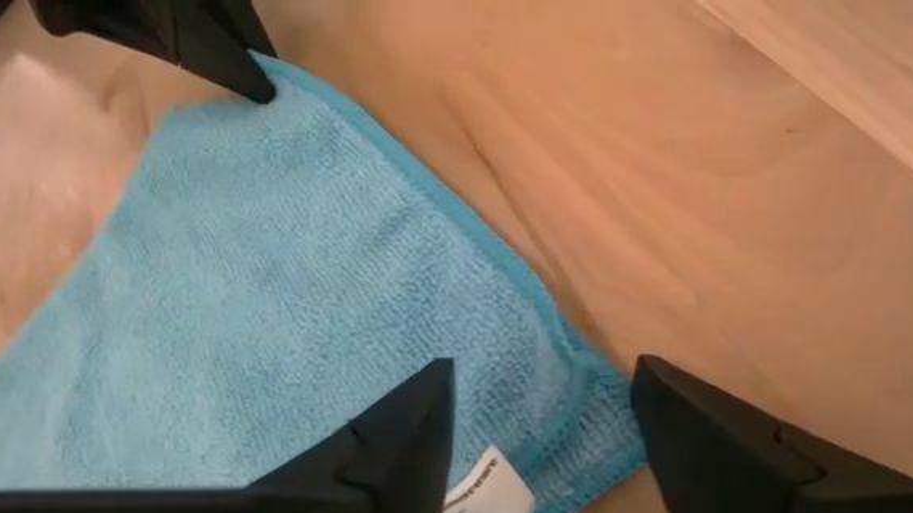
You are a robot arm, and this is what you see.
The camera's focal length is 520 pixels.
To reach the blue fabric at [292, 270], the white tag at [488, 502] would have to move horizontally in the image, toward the left.
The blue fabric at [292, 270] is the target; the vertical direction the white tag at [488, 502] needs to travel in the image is up.
